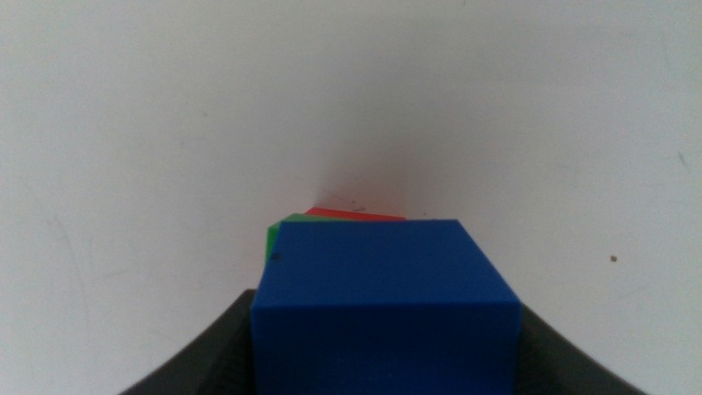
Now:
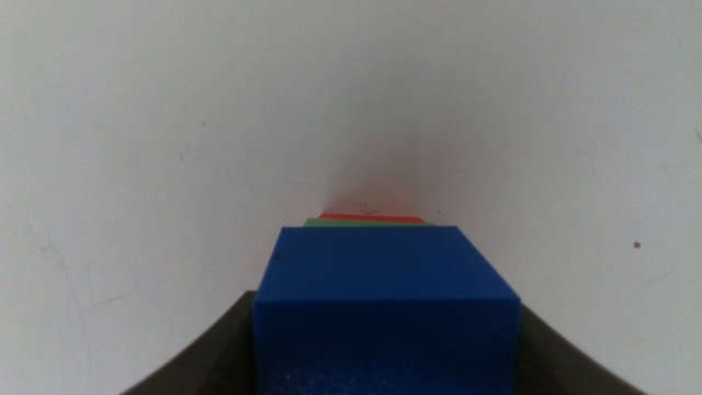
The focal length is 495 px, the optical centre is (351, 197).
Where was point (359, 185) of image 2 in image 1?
[349, 183]
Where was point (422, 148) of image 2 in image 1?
[412, 152]
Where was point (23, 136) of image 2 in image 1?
[36, 116]
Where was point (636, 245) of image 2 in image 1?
[613, 258]
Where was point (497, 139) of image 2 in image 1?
[485, 148]
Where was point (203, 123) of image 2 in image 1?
[205, 114]
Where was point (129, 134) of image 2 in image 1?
[135, 120]
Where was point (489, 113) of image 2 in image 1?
[479, 122]
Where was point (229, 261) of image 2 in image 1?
[223, 246]
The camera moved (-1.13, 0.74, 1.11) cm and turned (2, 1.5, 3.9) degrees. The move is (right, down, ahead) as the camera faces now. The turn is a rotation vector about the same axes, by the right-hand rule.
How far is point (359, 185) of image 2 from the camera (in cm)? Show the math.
Same point in image 1: (349, 183)
Lens distortion: small
Without the rotation = (349, 183) rotated by (-2, -1.5, -3.9) degrees = (336, 201)
Shift in x = 336 − 359 = -23 px
Pixels from centre = 336 − 351 = -15 px
Depth = (focal length × move right − pixels from centre × move ahead) / shift = (495 × (-1.13) − (-15) × 1.11) / (-23) = (-559.35 − (-16.65)) / (-23) = -542.7 / (-23) = 23.6 cm
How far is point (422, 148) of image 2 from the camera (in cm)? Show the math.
Same point in image 1: (412, 152)
Lens distortion: small
Without the rotation = (412, 152) rotated by (-2, -1.5, -3.9) degrees = (396, 166)
Shift in x = 396 − 422 = -26 px
Pixels from centre = 396 − 351 = 45 px
Depth = (focal length × move right − pixels from centre × move ahead) / shift = (495 × (-1.13) − 45 × 1.11) / (-26) = (-559.35 − 49.95) / (-26) = -609.3 / (-26) = 23.4 cm
